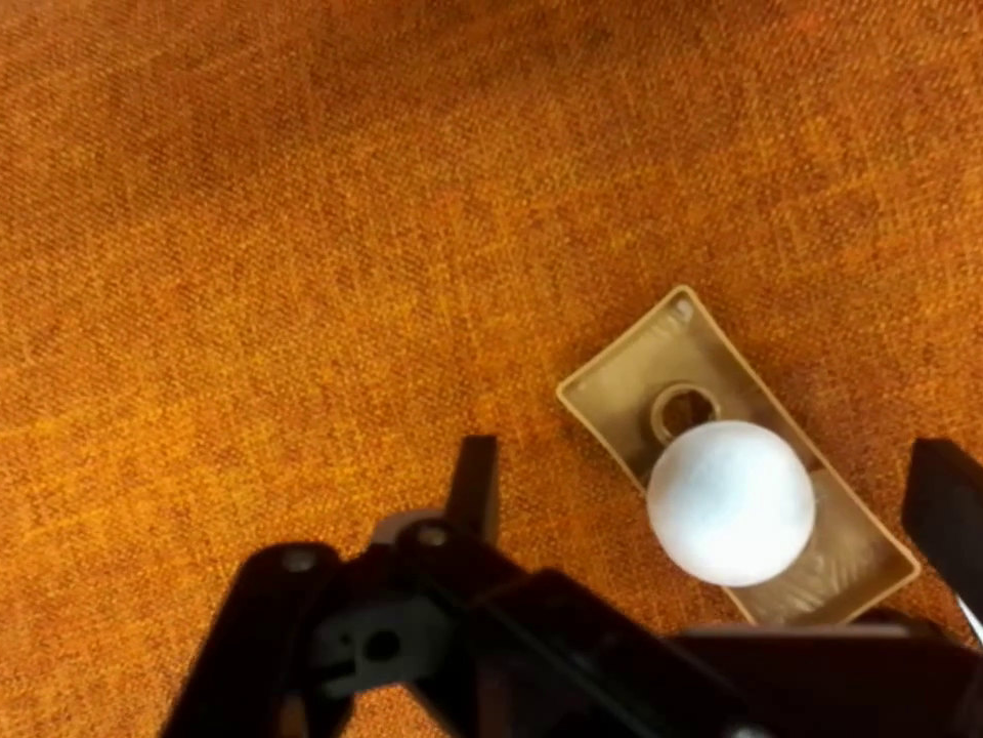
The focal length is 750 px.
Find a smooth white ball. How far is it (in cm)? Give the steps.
Location: (731, 503)
Opposite edges: (688, 431), (775, 577)
Size in pixels = √((775 - 688)² + (577 - 431)²) = 170 px
Actual size ≈ 3.7 cm
Depth = focal length · actual size / size in pixels = 750 · 3.7 / 170 = 16.3 cm
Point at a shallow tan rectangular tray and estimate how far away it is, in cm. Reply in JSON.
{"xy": [834, 563], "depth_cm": 18.7}
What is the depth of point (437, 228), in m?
0.195
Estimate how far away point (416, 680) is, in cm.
11.6
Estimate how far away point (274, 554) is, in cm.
10.6
